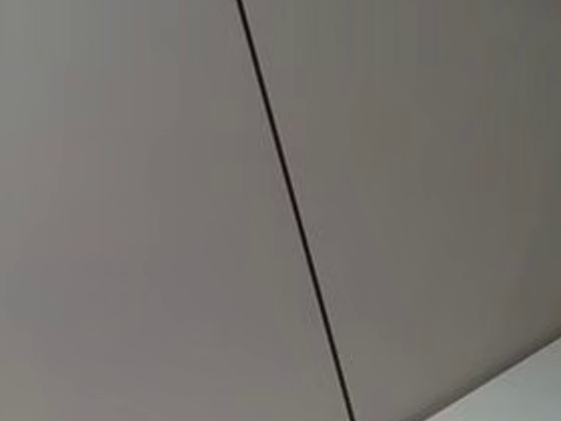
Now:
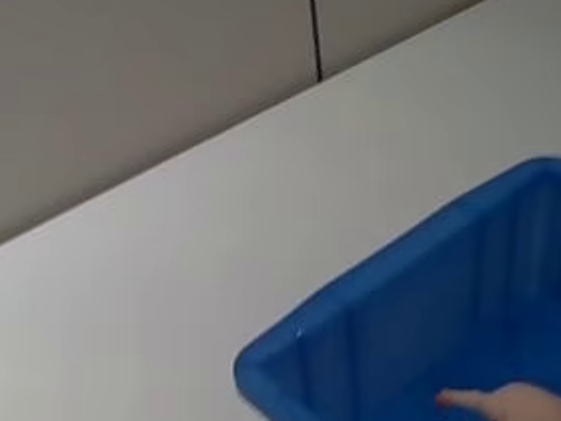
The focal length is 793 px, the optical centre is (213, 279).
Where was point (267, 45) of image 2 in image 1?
out of view
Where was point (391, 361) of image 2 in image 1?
out of view
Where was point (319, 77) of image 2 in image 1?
out of view
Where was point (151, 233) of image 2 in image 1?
out of view
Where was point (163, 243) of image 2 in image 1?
out of view
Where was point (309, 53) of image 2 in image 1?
out of view
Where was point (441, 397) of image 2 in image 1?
out of view
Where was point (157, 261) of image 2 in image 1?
out of view
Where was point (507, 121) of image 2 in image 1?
out of view
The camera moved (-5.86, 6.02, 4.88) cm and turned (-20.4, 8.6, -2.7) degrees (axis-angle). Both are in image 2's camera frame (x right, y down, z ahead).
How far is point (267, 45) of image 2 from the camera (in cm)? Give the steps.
In image 1: out of view, so can't triangulate
Depth ~ 53.7 cm
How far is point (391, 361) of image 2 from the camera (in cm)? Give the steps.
In image 1: out of view, so can't triangulate
Depth ~ 32.7 cm
